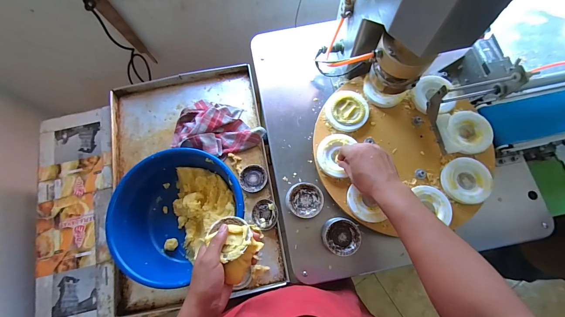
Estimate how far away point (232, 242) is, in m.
0.449
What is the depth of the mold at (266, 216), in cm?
69.3
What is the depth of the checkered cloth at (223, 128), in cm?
75.0
